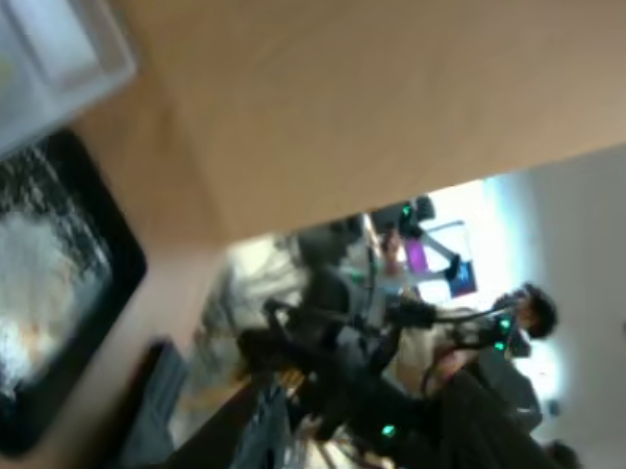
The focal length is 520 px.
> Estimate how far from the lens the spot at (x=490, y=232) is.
3440mm
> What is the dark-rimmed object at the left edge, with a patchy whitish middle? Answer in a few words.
A black tray or shallow container
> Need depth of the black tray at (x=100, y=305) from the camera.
567mm
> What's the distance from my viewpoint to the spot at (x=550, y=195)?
3276mm
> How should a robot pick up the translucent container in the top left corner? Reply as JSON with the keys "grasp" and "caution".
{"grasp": "pinch the rim or a side wall gently", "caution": "keep it level and avoid squeezing hard, as it may flex or spill"}
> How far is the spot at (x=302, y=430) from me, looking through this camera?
388mm
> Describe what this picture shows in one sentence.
A blurry, tilted view shows a tan surface with a clear container and a black tray at the left, and beyond it a cluttered room with dark robotic equipment, green lights, a dark-haired person and a bright window or light.
